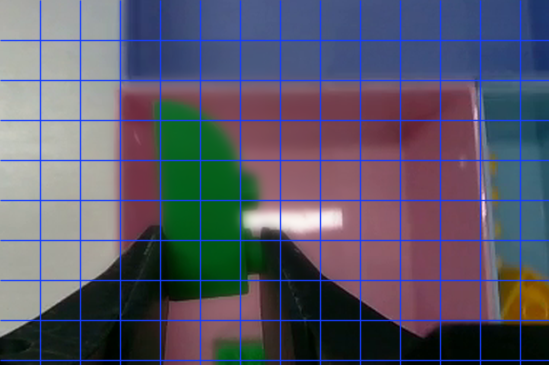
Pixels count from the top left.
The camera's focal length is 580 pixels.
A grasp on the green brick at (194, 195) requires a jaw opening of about 23 millimetres.
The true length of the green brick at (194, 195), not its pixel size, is 43 millimetres.
